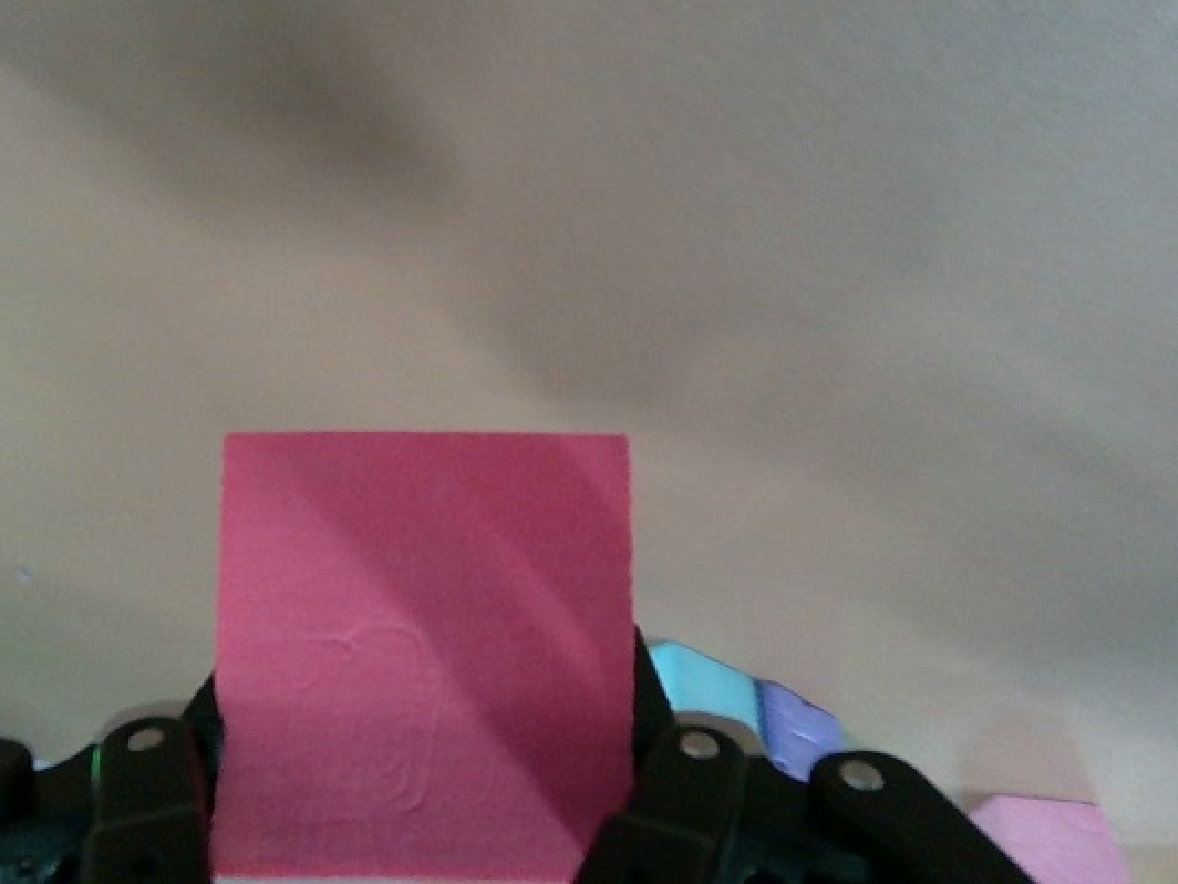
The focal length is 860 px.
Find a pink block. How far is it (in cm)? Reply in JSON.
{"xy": [426, 623], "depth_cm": 11.8}
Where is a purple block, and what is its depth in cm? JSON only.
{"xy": [798, 730], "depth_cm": 43.5}
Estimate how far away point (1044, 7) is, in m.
0.184
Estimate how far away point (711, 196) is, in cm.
22.8
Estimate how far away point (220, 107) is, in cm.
22.3
